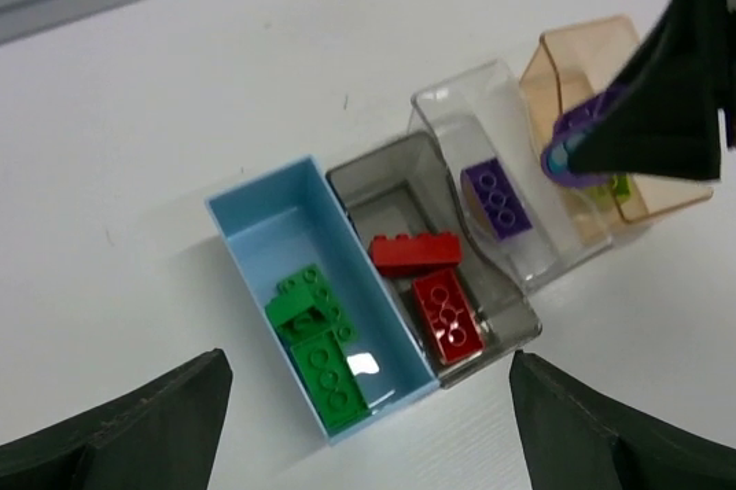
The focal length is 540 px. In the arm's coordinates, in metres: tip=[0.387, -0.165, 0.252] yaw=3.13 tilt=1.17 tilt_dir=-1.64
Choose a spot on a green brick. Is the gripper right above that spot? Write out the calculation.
Green brick: at (319, 357)
Spot straight below the gripper: (337, 422)
Gap right in the picture: about -0.012 m
Gap up in the picture: about 0.043 m
Picture right, in the arm's axes = (cos(yaw), sin(yaw)) = (cos(3.13), sin(3.13)) = (-1.000, 0.012)
Picture up, in the arm's axes = (-sin(yaw), cos(yaw)) = (-0.012, -1.000)
Move = gap right * picture right + gap up * picture up = -0.012 * (-1.000, 0.012) + 0.043 * (-0.012, -1.000) = (0.011, -0.043) m
Target = tip + move = (0.387, -0.165) + (0.011, -0.043) = (0.398, -0.208) m
Length of the move = sqrt(0.011^2 + (-0.043)^2) = 0.044 m
Lined up (within 0.02 m)? 0.044 >= 0.02, so no
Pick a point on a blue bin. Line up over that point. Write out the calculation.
Blue bin: at (282, 221)
Spot straight below the gripper: (337, 422)
Gap right in the picture: about -0.044 m
Gap up in the picture: about 0.147 m
Picture right, in the arm's axes = (cos(yaw), sin(yaw)) = (cos(3.13), sin(3.13)) = (-1.000, 0.012)
Picture up, in the arm's axes = (-sin(yaw), cos(yaw)) = (-0.012, -1.000)
Move = gap right * picture right + gap up * picture up = -0.044 * (-1.000, 0.012) + 0.147 * (-0.012, -1.000) = (0.042, -0.148) m
Target = tip + move = (0.387, -0.165) + (0.042, -0.148) = (0.429, -0.313) m
Length of the move = sqrt(0.042^2 + (-0.148)^2) = 0.154 m
Already lined up (within 0.02 m)? 0.154 >= 0.02, so no
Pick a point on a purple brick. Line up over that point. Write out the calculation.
Purple brick: at (486, 180)
Spot straight below the gripper: (337, 422)
Gap right in the picture: about 0.112 m
Gap up in the picture: about 0.183 m
Picture right, in the arm's axes = (cos(yaw), sin(yaw)) = (cos(3.13), sin(3.13)) = (-1.000, 0.012)
Picture up, in the arm's axes = (-sin(yaw), cos(yaw)) = (-0.012, -1.000)
Move = gap right * picture right + gap up * picture up = 0.112 * (-1.000, 0.012) + 0.183 * (-0.012, -1.000) = (-0.114, -0.182) m
Target = tip + move = (0.387, -0.165) + (-0.114, -0.182) = (0.273, -0.347) m
Length of the move = sqrt((-0.114)^2 + (-0.182)^2) = 0.215 m
Already lined up (within 0.02 m)? 0.215 >= 0.02, so no
